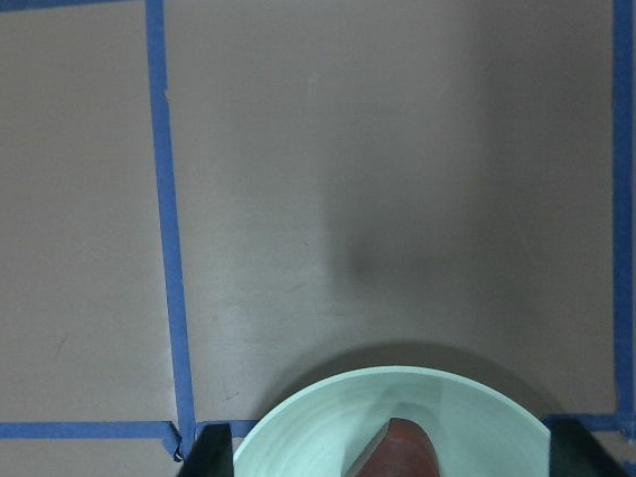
**Question:** Is the fingertip distance to the bun near column 389, row 476 shorter than 0.03 metres? True or false?
**Answer:** false

